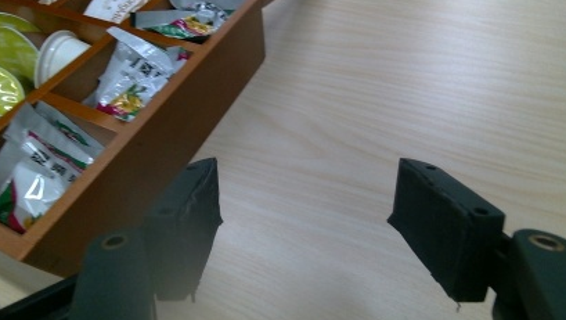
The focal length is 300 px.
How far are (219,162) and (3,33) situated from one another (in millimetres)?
166

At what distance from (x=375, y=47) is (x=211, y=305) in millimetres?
226

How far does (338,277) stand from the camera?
151 millimetres

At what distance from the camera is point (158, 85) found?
17.0 centimetres

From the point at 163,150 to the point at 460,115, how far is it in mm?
194

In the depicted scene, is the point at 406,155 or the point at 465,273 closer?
the point at 465,273

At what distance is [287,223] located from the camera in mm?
167

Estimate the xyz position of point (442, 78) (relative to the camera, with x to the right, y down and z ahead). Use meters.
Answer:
(0.121, -0.062, 0.229)

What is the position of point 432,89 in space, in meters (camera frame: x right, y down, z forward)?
(0.111, -0.052, 0.223)

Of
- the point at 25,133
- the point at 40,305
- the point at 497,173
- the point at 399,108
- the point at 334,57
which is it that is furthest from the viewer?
the point at 334,57

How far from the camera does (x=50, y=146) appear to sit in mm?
151

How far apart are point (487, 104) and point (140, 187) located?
0.233m

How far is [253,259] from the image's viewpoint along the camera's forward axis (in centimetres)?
15.7

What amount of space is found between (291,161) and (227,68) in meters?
0.073

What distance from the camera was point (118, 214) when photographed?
0.145m

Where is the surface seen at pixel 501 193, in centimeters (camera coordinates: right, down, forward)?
(12.8, 1.9, 17.6)

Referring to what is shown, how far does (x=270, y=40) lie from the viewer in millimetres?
259

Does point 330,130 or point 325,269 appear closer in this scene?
point 325,269

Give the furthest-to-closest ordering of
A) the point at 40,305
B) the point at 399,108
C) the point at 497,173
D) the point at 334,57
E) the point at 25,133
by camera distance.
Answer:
1. the point at 334,57
2. the point at 399,108
3. the point at 497,173
4. the point at 25,133
5. the point at 40,305

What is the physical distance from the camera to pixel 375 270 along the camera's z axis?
0.153 metres

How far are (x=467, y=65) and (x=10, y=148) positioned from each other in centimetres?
29.9

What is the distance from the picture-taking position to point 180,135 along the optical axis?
0.564ft

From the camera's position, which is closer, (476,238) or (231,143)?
(476,238)
